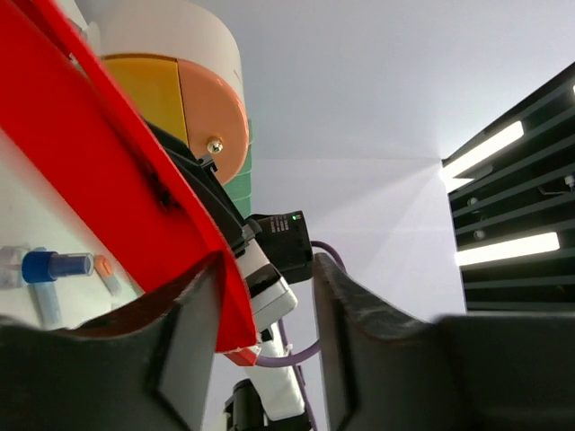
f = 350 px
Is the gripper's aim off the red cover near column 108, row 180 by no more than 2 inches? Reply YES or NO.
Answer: NO
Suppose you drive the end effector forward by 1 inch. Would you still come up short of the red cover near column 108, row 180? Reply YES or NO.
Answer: NO
